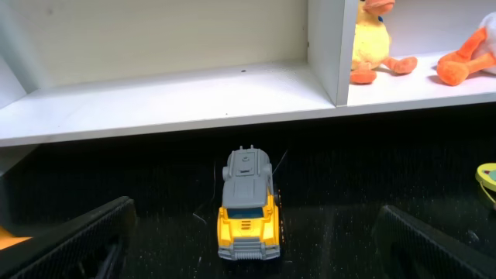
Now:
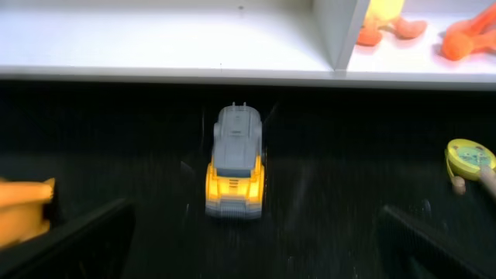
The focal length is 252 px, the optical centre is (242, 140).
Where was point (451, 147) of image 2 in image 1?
[482, 172]
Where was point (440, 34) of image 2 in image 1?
[433, 67]
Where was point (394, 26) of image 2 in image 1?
[386, 66]
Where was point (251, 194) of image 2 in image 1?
[266, 236]
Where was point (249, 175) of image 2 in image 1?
[261, 214]
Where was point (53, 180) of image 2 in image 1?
hidden
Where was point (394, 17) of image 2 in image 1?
[383, 58]
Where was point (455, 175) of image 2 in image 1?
[495, 201]
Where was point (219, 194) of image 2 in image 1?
[232, 238]
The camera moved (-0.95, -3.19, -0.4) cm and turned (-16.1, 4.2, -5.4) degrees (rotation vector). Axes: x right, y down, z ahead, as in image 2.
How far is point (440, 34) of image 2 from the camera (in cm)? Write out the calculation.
Same point in image 1: (433, 67)
Lens distortion: small
Corrected for the turn = (433, 67) rotated by (16.1, -4.2, 5.4) degrees = (435, 8)
Parallax in y = 8 - 34 = -26 px
Pixels from centre = 8 - 140 = -132 px
Depth = (focal length · move down - pixels from centre · move ahead) / parallax = (252 · (-3.19) - (-132) · (-0.4)) / (-26) = (-803.88 - 52.8) / (-26) = -856.68 / (-26) = 32.9 cm
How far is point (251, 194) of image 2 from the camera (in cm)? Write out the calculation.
Same point in image 1: (266, 236)
Lens distortion: small
Corrected for the turn = (266, 236) rotated by (16.1, -4.2, 5.4) degrees = (241, 162)
Parallax in y = 162 - 194 = -32 px
Pixels from centre = 162 - 140 = 22 px
Depth = (focal length · move down - pixels from centre · move ahead) / parallax = (252 · (-3.19) - 22 · (-0.4)) / (-32) = (-803.88 - (-8.8)) / (-32) = -795.08 / (-32) = 24.8 cm
